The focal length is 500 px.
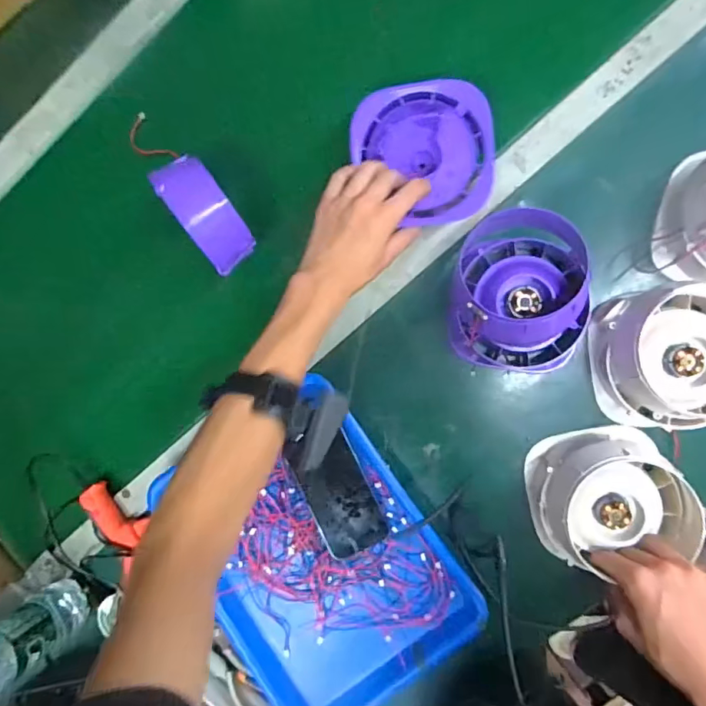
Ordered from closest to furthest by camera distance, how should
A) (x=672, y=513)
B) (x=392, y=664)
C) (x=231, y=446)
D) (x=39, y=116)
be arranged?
(x=231, y=446) < (x=672, y=513) < (x=392, y=664) < (x=39, y=116)

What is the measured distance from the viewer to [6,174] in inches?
25.33

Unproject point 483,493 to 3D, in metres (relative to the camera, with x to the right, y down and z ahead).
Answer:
(0.145, 0.155, 0.549)

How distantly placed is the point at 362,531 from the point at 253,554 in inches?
5.03

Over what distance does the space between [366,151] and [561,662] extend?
1173 mm

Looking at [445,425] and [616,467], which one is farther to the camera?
[445,425]

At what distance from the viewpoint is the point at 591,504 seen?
481 millimetres

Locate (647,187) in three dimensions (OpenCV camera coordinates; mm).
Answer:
(308, -172, 510)

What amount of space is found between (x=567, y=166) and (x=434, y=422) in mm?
310

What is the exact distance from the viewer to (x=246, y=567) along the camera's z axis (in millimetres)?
570

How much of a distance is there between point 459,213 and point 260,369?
0.264 meters

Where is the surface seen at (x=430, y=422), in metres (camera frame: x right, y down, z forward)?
(0.088, 0.078, 0.562)

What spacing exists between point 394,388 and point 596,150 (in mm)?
332

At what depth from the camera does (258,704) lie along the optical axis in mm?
584

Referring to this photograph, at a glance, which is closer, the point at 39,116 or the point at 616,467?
the point at 616,467

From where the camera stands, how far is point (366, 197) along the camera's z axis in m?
0.448

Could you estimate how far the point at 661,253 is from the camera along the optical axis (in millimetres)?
502

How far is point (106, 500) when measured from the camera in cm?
61.4

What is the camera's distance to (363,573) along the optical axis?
1.828 feet

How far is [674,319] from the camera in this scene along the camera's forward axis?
0.469 meters

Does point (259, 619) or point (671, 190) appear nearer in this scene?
point (671, 190)

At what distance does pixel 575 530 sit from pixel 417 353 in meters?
0.239

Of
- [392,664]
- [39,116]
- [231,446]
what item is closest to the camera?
[231,446]
